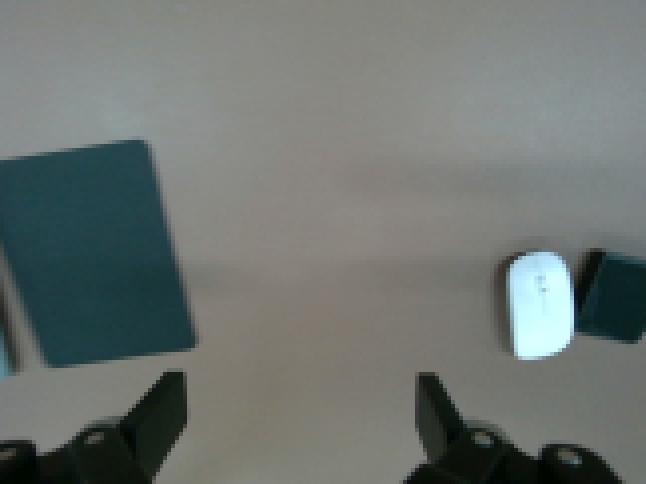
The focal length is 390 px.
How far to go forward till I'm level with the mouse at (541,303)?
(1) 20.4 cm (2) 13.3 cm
(1)
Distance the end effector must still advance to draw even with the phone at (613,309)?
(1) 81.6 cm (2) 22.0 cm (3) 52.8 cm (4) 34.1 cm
(2)
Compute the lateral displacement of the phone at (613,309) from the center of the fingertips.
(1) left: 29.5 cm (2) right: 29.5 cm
(2)
